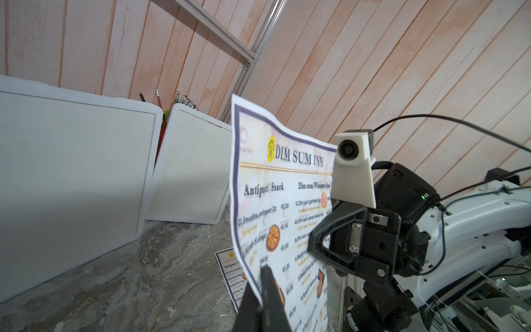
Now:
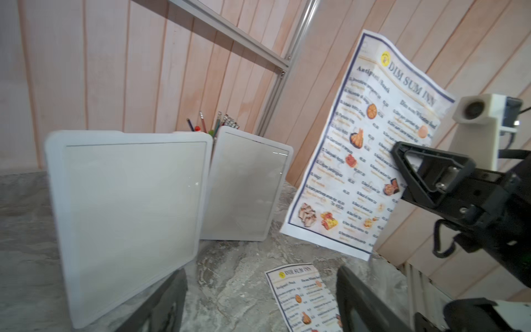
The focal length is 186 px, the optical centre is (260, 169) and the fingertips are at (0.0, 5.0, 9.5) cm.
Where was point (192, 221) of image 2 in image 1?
[136, 200]
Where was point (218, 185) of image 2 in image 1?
[169, 167]
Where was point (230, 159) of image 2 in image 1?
[184, 140]
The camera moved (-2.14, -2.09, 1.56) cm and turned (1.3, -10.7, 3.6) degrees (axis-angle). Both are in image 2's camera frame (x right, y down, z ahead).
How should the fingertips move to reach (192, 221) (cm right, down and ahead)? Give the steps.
In image 1: (136, 200)
Lens distortion: small, but non-square pixels can throw off triangulation
Depth by eye ≈ 30.4 cm
Right of the camera ≈ -11.1 cm
Down from the camera ≈ 7.9 cm
From the fingertips = (right, down, depth) - fingertips = (-11.1, 7.9, 30.4) - (0.0, 5.0, 9.5) = (-11.1, 2.9, 20.9) cm
Between the fingers? no
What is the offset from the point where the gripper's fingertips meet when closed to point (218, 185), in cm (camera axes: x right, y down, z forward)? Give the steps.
In image 1: (169, 167)
Lens distortion: small, but non-square pixels can throw off triangulation
Depth by eye ≈ 33.2 cm
Right of the camera ≈ -7.6 cm
Down from the camera ≈ 2.6 cm
From the fingertips = (right, down, depth) - fingertips = (-7.6, 2.6, 33.2) - (0.0, 5.0, 9.5) = (-7.6, -2.4, 23.7) cm
Between the fingers? no
